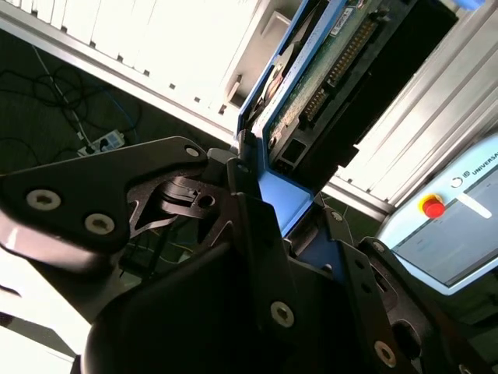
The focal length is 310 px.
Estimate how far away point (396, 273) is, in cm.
11.1
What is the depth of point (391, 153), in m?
0.485
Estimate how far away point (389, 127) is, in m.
0.464
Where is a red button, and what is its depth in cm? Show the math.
Location: (433, 206)
Edges: (426, 201), (441, 216)
Size in pixels = sqrt((441 - 426)^2 + (216 - 201)^2) = 21 px
True size: about 3.1 cm
Depth = focal length * true size / size in pixels = 310 * 3.1 / 21 = 45.8 cm
